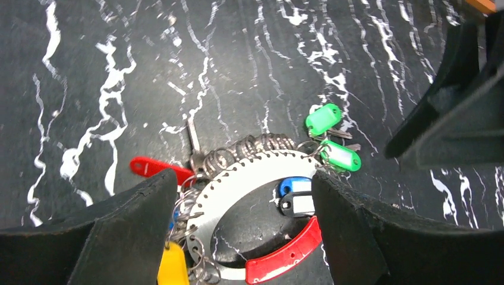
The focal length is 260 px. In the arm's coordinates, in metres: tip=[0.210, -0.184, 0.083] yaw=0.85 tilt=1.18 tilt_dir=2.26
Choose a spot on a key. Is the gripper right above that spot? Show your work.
Key: at (197, 158)
Spot straight below the gripper: (219, 185)
Gap right in the picture ≈ -0.017 m
Gap up in the picture ≈ 0.022 m
Picture right, in the arm's axes = (cos(yaw), sin(yaw)) = (cos(0.85), sin(0.85)) = (0.660, 0.751)
Picture up, in the arm's axes = (-sin(yaw), cos(yaw)) = (-0.751, 0.660)
Move = gap right × picture right + gap up × picture up = -0.017 × (0.660, 0.751) + 0.022 × (-0.751, 0.660) = (-0.028, 0.002) m
New position = tip + move = (0.210, -0.184) + (-0.028, 0.002) = (0.182, -0.182) m
Length of the move = √((-0.028)² + 0.002²) = 0.028 m
Lined up (within 0.02 m)? 0.028 ≥ 0.02, so no
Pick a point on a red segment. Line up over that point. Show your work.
Red segment: at (267, 267)
Spot straight below the gripper: (219, 185)
Gap right in the picture ≈ 0.039 m
Gap up in the picture ≈ -0.061 m
Picture right, in the arm's axes = (cos(yaw), sin(yaw)) = (cos(0.85), sin(0.85)) = (0.660, 0.751)
Picture up, in the arm's axes = (-sin(yaw), cos(yaw)) = (-0.751, 0.660)
Move = gap right × picture right + gap up × picture up = 0.039 × (0.660, 0.751) + (-0.061) × (-0.751, 0.660) = (0.072, -0.011) m
New position = tip + move = (0.210, -0.184) + (0.072, -0.011) = (0.282, -0.195) m
Length of the move = √(0.072² + (-0.011)²) = 0.073 m
Lined up to begin with (within 0.02 m)? 0.073 ≥ 0.02, so no
